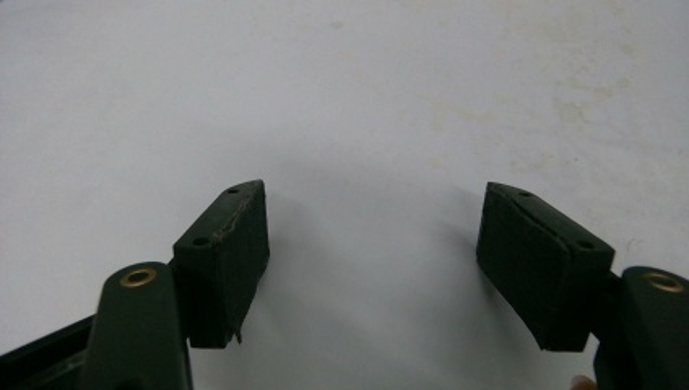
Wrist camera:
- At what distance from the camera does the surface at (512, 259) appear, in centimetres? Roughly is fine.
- 8 centimetres, roughly.
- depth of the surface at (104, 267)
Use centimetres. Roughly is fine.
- 10 centimetres or so.
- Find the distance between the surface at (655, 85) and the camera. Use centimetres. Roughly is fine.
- Its depth is about 14 centimetres.
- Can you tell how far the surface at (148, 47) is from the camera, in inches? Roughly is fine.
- It's roughly 6 inches from the lens.
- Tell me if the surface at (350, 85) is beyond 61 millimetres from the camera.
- Yes.
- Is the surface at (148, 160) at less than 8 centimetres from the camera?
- No.
